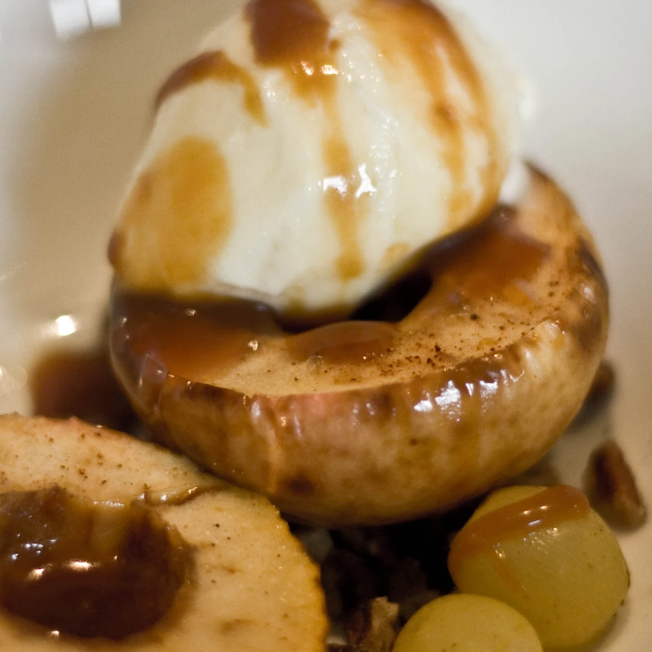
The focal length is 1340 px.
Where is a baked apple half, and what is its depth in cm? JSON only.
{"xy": [385, 372], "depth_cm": 17.9}
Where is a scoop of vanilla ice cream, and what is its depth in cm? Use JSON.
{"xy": [317, 150], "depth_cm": 18.1}
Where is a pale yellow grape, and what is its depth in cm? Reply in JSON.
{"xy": [551, 573], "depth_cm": 17.3}
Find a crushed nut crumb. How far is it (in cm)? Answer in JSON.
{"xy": [614, 487], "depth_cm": 19.7}
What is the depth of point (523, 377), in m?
0.18
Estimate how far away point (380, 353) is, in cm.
18.2
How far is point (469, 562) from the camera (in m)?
0.17
